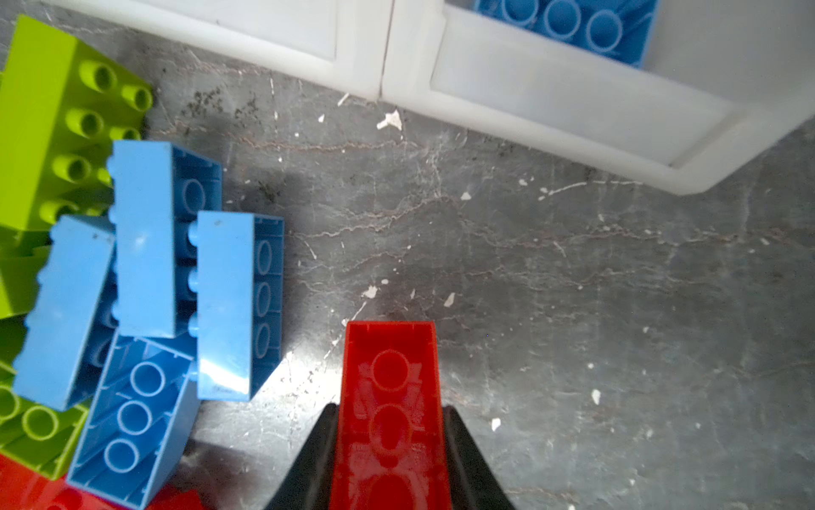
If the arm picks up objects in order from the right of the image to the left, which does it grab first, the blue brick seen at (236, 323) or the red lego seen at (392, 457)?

The red lego.

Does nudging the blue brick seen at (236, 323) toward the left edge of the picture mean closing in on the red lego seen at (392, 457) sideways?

No.

